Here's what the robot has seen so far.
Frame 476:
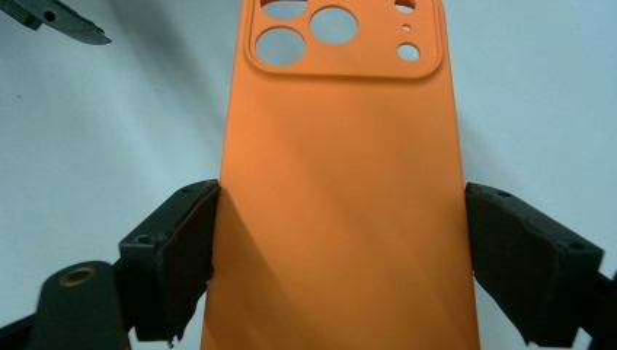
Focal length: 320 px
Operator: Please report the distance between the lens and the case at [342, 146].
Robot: around 0.088 meters
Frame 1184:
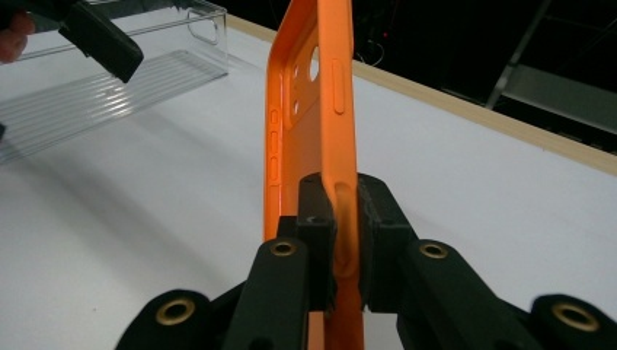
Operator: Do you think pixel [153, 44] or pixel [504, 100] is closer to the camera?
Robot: pixel [153, 44]
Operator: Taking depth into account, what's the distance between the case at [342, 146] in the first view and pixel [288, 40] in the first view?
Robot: around 0.145 meters
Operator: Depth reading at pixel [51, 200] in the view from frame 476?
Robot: around 0.173 meters
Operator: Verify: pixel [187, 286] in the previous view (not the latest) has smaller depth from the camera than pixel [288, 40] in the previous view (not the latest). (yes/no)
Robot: yes
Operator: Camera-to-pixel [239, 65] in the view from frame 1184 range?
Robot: around 0.412 meters
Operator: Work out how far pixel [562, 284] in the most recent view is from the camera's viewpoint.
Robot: around 0.212 meters
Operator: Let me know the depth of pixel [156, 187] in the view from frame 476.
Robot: around 0.173 meters
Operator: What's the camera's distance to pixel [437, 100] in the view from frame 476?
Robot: around 0.091 meters
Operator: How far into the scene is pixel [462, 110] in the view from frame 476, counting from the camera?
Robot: around 0.182 meters
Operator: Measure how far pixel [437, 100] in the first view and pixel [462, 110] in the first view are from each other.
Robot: around 0.106 meters
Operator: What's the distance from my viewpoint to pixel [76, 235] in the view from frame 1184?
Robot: around 0.207 meters
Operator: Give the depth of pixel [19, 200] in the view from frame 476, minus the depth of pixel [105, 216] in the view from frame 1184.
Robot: -0.046 meters
